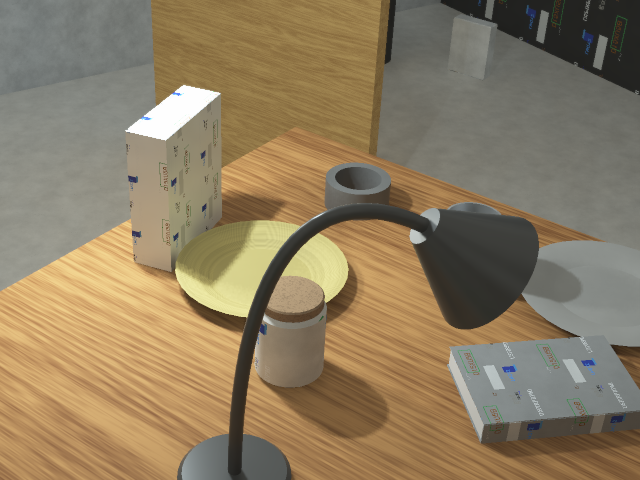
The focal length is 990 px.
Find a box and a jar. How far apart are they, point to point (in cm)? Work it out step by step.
Box: pixel (174, 175), depth ≈ 137.4 cm
Jar: pixel (292, 334), depth ≈ 118.8 cm
Difference across the image ≈ 26.4 cm
Depth difference = 137.4 - 118.8 = 18.6 cm
Total distance = √(difference across the image² + depth difference²) = √(26.4² + 18.6²) = 32.3 cm
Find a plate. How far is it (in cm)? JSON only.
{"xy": [243, 259], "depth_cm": 147.0}
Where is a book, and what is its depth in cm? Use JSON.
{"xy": [544, 388], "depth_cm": 121.8}
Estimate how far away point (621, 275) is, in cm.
148.1
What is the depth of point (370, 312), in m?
1.382
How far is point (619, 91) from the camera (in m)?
4.046
